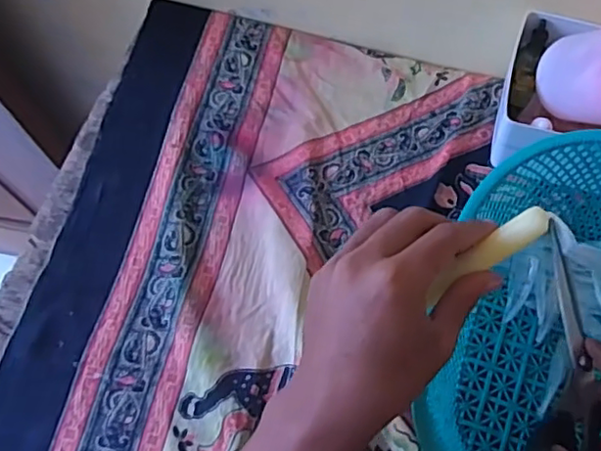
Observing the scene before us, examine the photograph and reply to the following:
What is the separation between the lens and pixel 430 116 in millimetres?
567

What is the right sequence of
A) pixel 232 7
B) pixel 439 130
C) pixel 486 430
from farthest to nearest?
pixel 232 7, pixel 439 130, pixel 486 430

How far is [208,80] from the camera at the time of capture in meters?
0.60

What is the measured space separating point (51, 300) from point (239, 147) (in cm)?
20.0

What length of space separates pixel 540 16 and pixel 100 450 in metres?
0.49

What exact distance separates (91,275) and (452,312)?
1.048 ft

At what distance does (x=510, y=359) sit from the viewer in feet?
1.54

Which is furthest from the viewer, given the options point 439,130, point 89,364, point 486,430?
point 439,130

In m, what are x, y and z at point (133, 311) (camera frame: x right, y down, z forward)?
(-0.131, 0.071, 0.517)

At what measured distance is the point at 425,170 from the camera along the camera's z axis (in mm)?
542

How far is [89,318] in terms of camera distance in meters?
0.52

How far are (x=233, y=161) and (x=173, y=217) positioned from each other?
0.236ft

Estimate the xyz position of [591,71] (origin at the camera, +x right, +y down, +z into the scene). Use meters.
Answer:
(0.214, -0.113, 0.427)

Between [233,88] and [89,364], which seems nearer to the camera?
[89,364]

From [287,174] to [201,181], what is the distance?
0.246 feet

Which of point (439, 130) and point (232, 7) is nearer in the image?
point (439, 130)

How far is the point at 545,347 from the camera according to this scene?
46.9 centimetres

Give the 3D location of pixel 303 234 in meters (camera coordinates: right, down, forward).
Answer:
(0.005, 0.008, 0.518)

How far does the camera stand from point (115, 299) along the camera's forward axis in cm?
52.2

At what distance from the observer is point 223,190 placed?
0.55 meters

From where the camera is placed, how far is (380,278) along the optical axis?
0.31 metres

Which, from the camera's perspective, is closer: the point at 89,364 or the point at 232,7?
the point at 89,364

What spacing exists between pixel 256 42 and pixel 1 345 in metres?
0.35
